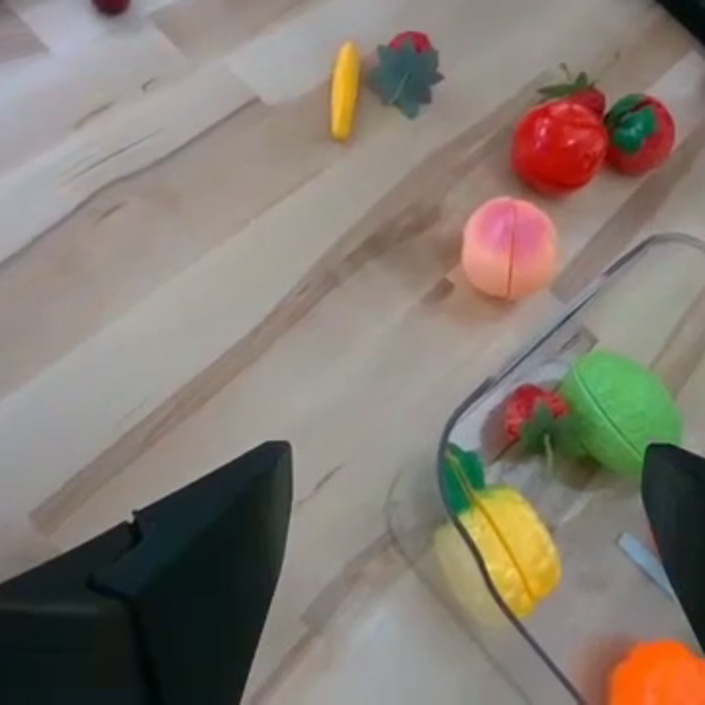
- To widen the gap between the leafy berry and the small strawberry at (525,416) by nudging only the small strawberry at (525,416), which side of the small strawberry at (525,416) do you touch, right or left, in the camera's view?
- Left.
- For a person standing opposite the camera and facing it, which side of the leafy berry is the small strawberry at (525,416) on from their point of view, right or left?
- Left.
